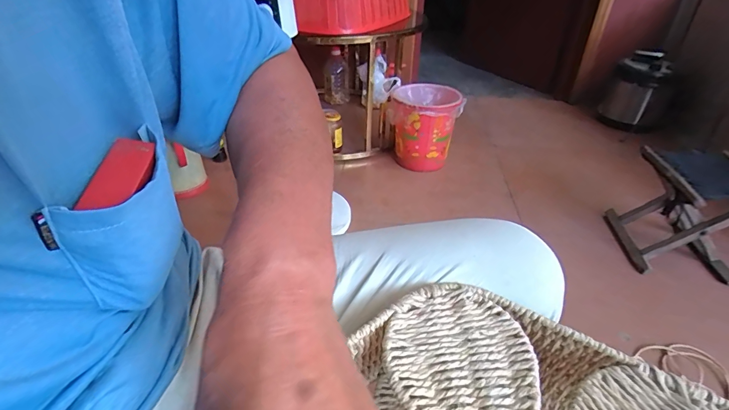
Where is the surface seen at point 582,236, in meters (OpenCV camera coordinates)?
(0.669, 0.098, 1.175)

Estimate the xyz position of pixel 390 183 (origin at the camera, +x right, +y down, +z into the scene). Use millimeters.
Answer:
(95, -77, 1383)

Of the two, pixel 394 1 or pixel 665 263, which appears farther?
pixel 394 1

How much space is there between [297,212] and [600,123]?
6.625ft

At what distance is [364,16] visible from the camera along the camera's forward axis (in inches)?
48.52

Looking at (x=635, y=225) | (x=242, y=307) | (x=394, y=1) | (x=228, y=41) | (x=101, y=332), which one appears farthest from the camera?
(x=394, y=1)

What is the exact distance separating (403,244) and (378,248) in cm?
2.4

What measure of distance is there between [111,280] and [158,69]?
14.0cm

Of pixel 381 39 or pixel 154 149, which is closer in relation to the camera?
pixel 154 149

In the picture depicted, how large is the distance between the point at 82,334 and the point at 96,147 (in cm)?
10.8

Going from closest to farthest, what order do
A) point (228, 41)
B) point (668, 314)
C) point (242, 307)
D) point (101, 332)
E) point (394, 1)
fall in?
point (242, 307) < point (101, 332) < point (228, 41) < point (668, 314) < point (394, 1)

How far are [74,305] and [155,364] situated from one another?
0.067 metres

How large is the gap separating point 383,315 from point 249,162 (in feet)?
0.498

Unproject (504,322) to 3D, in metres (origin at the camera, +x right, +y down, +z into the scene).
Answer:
(0.110, 0.092, 0.300)

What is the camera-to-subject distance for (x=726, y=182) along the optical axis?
102.6 centimetres

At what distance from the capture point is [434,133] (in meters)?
1.311

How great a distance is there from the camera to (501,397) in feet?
0.855

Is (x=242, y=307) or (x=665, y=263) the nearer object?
(x=242, y=307)

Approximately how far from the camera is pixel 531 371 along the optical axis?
27.2cm

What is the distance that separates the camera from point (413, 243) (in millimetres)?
363

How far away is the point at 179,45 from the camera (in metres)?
0.252

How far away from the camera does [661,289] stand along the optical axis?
1.009 meters

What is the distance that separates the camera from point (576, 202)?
123.9 cm
